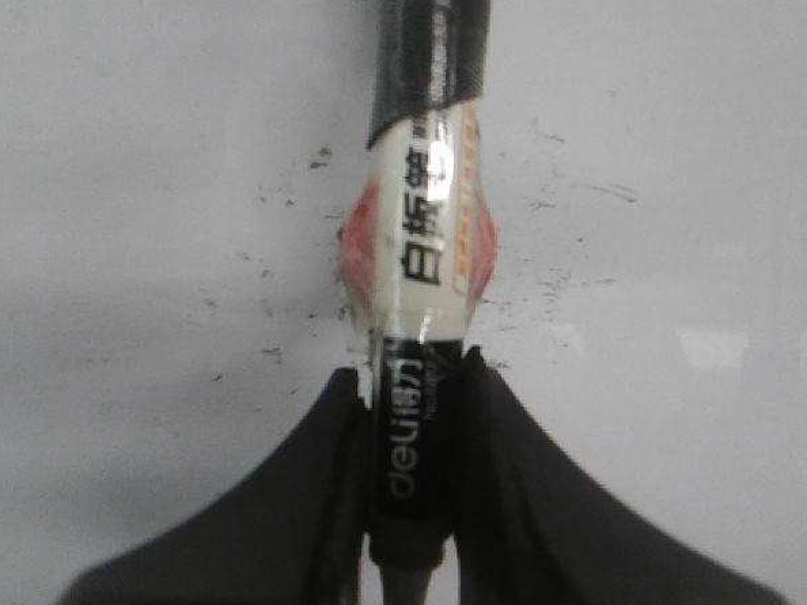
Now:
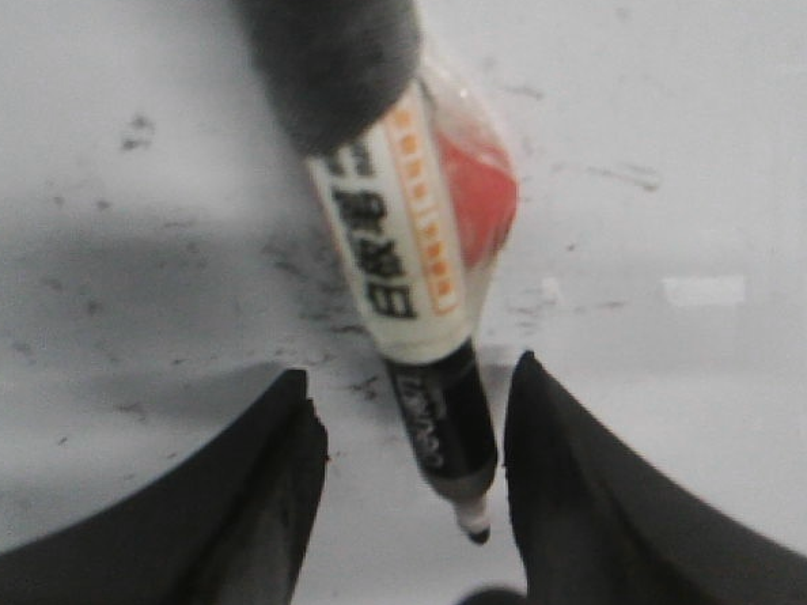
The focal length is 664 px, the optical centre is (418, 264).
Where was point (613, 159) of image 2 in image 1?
[606, 181]
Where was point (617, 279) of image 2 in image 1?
[610, 261]
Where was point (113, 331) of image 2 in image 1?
[278, 291]
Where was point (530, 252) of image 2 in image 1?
[554, 241]
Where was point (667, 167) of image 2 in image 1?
[639, 187]
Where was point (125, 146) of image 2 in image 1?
[311, 168]
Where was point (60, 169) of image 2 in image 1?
[269, 181]
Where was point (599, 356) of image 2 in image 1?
[600, 318]
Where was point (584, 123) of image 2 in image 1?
[588, 159]
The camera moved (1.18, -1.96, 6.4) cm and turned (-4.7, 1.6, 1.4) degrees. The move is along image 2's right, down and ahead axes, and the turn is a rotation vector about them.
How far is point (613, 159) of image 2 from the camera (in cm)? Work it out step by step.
Match in image 1: (606, 181)
Lens distortion: small
Corrected for the turn = (606, 181) rotated by (4.7, -1.6, -1.4) degrees = (586, 121)
Parallax in y = 121 - 159 = -38 px
Pixels from centre = 121 - 264 = -143 px
Depth = (focal length × move down - pixels from centre × move ahead) / parallax = (664 × (-1.96) - (-143) × 6.4) / (-38) = (-1301.44 - (-915.2)) / (-38) = -386.24 / (-38) = 10.2 cm
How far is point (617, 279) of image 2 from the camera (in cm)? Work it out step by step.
Match in image 1: (610, 261)
Lens distortion: small
Corrected for the turn = (610, 261) rotated by (4.7, -1.6, -1.4) degrees = (590, 202)
Parallax in y = 202 - 279 = -77 px
Pixels from centre = 202 - 264 = -62 px
Depth = (focal length × move down - pixels from centre × move ahead) / parallax = (664 × (-1.96) - (-62) × 6.4) / (-77) = (-1301.44 - (-396.8)) / (-77) = -904.64 / (-77) = 11.7 cm
